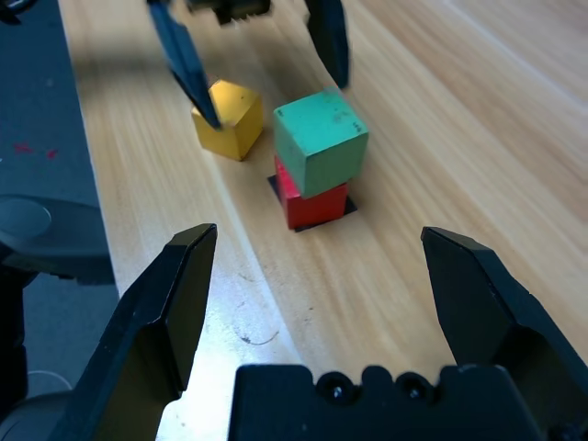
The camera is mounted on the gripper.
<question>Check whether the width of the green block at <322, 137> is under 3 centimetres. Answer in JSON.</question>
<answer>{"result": false}</answer>
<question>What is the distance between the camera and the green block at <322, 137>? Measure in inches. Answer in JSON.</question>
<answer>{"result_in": 7.6}</answer>
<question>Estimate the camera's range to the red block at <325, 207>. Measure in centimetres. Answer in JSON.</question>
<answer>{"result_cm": 23.9}</answer>
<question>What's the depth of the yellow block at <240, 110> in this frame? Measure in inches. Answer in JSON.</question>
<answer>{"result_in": 10.3}</answer>
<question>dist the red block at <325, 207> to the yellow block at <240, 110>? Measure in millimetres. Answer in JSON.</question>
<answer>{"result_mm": 96}</answer>
